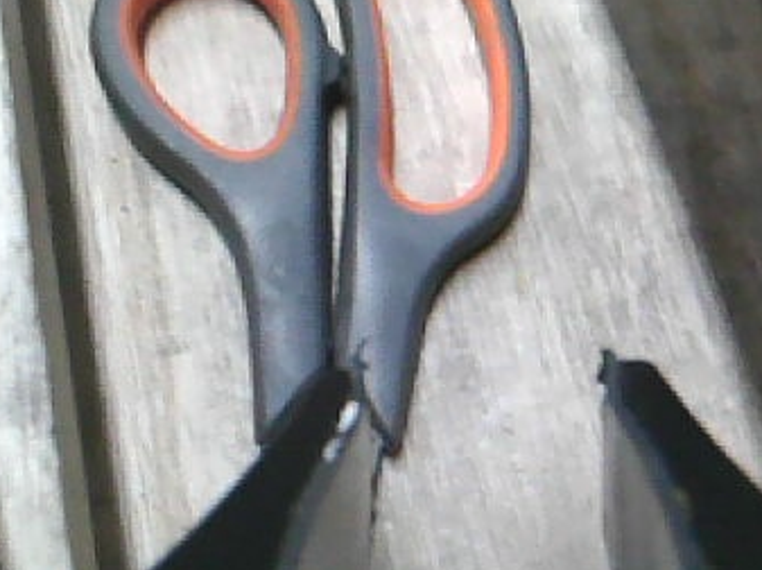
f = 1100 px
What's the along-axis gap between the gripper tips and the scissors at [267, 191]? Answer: It's 2.9 inches.
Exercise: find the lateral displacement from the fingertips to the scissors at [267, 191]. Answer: Close to 1.5 inches left.
